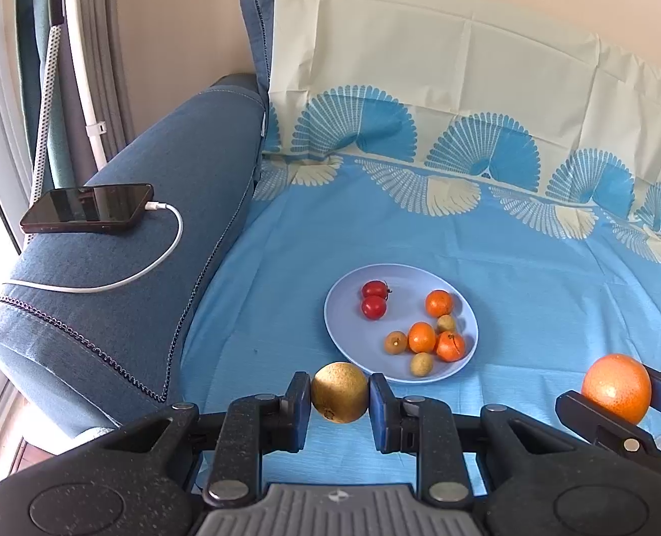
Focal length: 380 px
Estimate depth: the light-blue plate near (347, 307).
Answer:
48.2 centimetres
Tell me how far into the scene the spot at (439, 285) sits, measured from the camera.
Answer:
51.0 centimetres
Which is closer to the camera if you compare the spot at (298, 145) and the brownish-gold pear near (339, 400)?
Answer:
the brownish-gold pear near (339, 400)
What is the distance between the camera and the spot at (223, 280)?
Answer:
49.7 centimetres
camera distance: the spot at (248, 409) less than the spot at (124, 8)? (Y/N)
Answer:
Y
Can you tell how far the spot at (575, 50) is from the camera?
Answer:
58.9 centimetres
